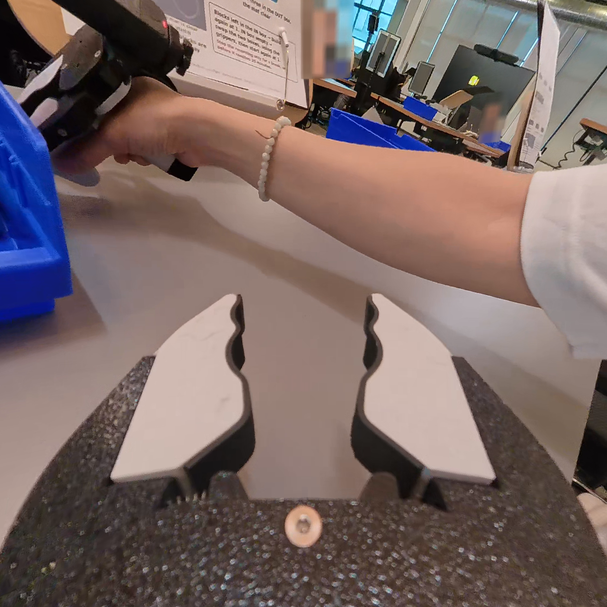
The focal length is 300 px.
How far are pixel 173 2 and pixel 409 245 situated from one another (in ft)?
1.188

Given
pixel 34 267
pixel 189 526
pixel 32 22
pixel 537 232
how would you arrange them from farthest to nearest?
1. pixel 32 22
2. pixel 537 232
3. pixel 34 267
4. pixel 189 526

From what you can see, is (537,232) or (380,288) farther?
(380,288)

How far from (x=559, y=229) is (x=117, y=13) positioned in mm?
325

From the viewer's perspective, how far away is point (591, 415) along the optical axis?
36.0 cm

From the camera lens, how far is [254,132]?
24.9 cm

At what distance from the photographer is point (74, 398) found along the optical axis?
0.158 meters

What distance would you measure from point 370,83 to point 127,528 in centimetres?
403.5

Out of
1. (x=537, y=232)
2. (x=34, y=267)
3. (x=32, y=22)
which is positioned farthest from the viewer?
(x=32, y=22)

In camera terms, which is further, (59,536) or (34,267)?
(34,267)

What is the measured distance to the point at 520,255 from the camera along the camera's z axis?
22.3cm

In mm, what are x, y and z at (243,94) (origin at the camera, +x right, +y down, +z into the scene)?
(-75, -257, 389)

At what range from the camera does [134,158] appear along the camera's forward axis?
0.294m

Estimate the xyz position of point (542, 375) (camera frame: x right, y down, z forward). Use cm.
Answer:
(26.4, 8.1, 32.6)

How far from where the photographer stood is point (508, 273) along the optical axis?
235 millimetres

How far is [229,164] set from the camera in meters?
0.268

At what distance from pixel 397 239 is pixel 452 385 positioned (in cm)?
19.2

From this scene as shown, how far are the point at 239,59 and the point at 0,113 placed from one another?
31.0 cm

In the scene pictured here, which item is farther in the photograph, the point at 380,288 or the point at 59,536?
the point at 380,288

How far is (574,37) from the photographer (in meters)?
5.062

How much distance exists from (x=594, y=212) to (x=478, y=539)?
24.1cm

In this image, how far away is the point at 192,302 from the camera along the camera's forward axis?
240 mm

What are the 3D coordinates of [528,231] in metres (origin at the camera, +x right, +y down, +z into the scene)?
(0.162, -0.051, 0.219)
